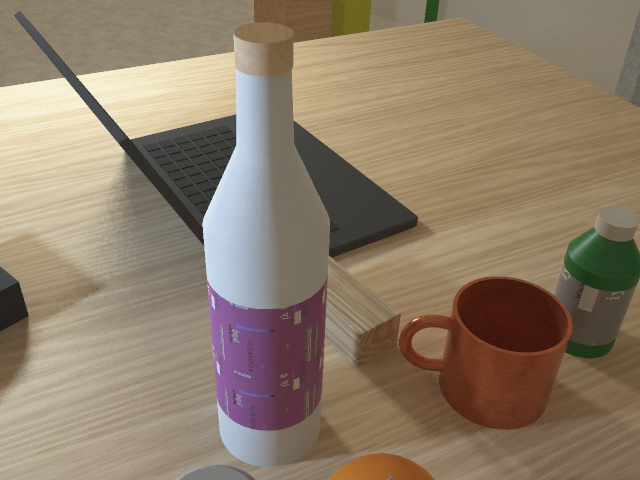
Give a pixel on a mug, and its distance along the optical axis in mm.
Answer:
(490,370), 496 mm

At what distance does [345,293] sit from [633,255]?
231 millimetres

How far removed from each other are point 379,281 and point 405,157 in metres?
0.249

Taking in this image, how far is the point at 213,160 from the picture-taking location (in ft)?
2.683

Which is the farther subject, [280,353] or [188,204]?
[188,204]

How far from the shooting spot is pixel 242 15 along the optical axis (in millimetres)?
3854

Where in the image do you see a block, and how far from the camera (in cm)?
[358,317], 56.7 cm

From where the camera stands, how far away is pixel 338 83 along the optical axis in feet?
3.413

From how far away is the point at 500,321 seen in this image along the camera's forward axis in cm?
57.3

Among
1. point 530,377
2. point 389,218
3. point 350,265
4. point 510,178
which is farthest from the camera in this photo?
point 510,178

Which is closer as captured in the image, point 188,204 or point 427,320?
point 427,320

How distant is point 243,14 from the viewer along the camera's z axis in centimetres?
386.8

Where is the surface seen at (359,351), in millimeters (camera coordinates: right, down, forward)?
(32, 90, 562)

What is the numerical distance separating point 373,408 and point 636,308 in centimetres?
28.3

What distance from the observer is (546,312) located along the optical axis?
54.1 cm

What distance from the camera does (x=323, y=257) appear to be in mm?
410

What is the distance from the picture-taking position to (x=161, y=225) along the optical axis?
0.729 meters

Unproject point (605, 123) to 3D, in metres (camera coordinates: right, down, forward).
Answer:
(0.395, -0.161, 0.959)

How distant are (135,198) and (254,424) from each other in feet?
1.253
